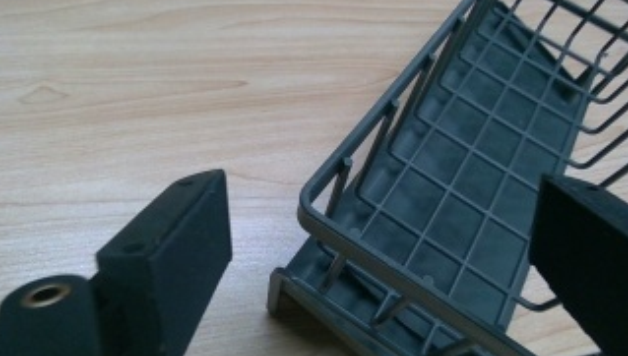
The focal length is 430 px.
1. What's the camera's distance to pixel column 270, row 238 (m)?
approximately 0.20 m
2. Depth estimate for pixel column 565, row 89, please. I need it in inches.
approximately 11 in
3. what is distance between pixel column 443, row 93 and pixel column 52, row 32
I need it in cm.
approximately 23 cm
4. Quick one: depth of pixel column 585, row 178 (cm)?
approximately 25 cm
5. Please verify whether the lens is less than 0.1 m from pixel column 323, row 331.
no
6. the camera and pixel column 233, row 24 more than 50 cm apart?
no
